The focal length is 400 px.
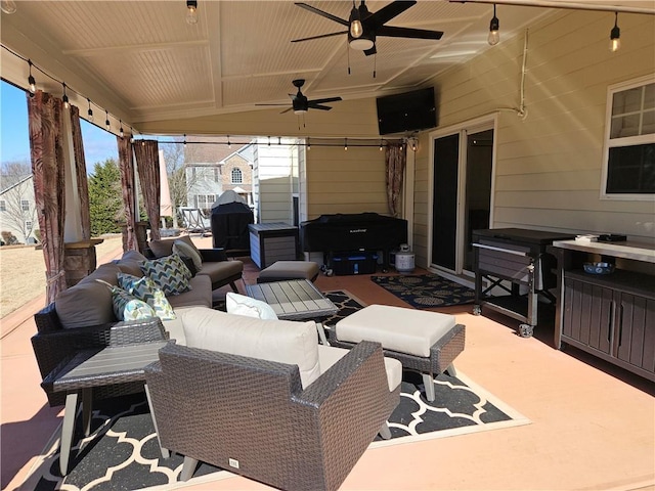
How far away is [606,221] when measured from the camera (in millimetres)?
3693

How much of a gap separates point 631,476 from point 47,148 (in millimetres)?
4773

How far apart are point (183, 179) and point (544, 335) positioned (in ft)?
52.3

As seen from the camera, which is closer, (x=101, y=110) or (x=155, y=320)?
(x=155, y=320)

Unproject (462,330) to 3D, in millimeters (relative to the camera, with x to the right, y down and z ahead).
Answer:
(953, 605, 2852)

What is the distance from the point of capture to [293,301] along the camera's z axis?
3629mm

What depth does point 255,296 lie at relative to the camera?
13.0 feet

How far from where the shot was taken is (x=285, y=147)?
943cm

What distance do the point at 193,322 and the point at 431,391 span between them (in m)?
1.62

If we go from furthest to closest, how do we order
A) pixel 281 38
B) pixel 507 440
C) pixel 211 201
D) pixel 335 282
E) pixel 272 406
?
pixel 211 201 > pixel 335 282 > pixel 281 38 > pixel 507 440 > pixel 272 406

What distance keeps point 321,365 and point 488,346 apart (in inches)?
81.5

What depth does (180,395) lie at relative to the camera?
1849 mm

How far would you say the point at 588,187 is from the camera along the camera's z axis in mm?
3871

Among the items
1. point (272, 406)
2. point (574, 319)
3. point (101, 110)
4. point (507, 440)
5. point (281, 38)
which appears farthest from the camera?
point (101, 110)

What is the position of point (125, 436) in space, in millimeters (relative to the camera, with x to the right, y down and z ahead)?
(-1171, 1106, 2334)

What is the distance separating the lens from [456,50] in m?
5.24

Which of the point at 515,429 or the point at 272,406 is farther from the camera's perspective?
the point at 515,429

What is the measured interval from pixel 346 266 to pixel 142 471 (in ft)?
16.8

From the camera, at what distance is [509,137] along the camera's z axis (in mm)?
4930

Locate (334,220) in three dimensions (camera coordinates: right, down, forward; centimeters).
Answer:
(11, -43, 685)

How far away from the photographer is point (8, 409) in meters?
2.62

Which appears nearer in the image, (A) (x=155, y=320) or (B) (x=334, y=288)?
(A) (x=155, y=320)

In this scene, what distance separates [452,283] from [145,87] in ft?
16.4
